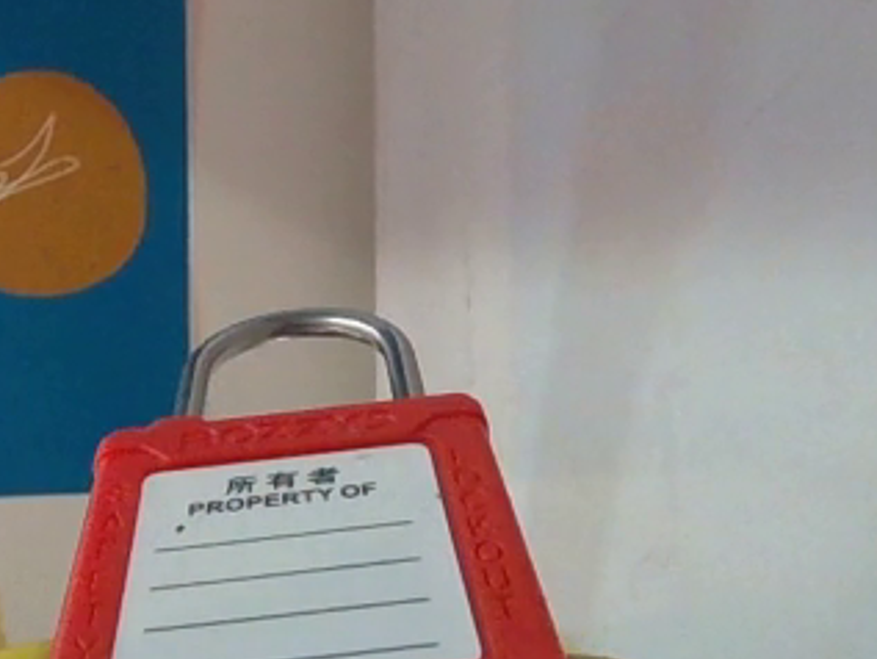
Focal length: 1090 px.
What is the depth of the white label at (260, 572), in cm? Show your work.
Real size: about 2.6 cm
Edge pixels: (124, 588), (454, 551)
Apparent size = sqrt((454 - 124)^2 + (588 - 551)^2) = 332 px
Depth = focal length * real size / apparent size = 1090 * 2.6 / 332 = 8.5 cm
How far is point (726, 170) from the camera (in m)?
0.330
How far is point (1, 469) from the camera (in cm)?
78.3
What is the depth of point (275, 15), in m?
0.797
